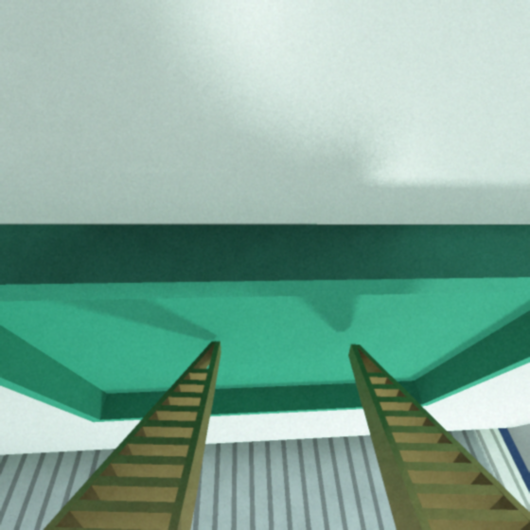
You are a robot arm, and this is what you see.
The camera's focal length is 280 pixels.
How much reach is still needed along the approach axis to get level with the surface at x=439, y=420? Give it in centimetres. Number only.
15.4
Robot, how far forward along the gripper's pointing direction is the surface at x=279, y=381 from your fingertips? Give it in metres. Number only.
0.035
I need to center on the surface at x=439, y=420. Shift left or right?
right
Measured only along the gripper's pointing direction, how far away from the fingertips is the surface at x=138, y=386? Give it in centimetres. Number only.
2.6
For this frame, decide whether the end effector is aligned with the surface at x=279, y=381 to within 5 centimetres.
no
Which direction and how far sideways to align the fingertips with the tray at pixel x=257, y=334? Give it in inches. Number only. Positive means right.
-0.5
